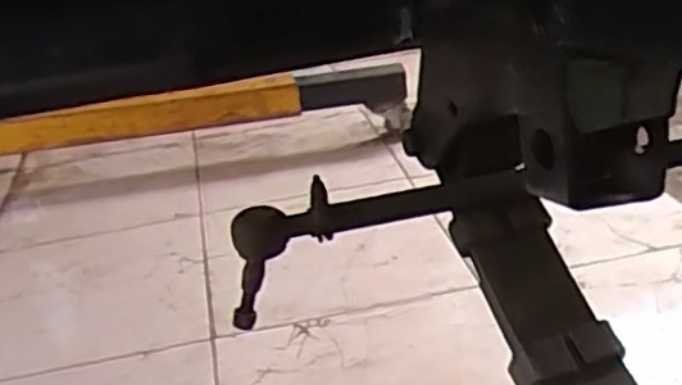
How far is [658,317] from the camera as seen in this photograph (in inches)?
39.73

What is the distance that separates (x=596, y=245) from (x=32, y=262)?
86.6 cm

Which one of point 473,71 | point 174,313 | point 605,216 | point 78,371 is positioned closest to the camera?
point 473,71

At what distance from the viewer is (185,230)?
1280 millimetres

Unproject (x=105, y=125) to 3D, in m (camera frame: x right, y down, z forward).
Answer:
(-0.407, -0.117, 1.359)

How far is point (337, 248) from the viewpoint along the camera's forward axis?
120.8 cm

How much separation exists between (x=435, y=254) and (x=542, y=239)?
63.0 centimetres

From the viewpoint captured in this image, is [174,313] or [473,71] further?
[174,313]

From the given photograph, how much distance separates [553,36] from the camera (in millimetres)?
402

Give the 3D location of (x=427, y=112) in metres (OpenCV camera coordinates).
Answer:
(0.061, -0.056, 0.552)

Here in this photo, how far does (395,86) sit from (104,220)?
56.2 centimetres

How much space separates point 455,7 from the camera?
0.502 metres

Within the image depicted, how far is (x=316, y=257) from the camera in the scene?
120.2 cm

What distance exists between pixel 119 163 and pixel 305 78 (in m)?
0.400

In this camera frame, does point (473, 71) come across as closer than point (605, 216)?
Yes

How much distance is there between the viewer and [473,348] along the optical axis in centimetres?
99.7

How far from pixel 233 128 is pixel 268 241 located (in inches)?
39.99

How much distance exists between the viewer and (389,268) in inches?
46.63

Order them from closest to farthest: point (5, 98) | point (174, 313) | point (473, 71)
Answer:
point (473, 71) → point (5, 98) → point (174, 313)

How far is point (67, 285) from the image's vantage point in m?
1.163

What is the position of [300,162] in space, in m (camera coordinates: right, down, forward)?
(-0.076, -0.057, 1.484)

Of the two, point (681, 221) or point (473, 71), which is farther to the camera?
point (681, 221)

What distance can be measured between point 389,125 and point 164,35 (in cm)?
96.3
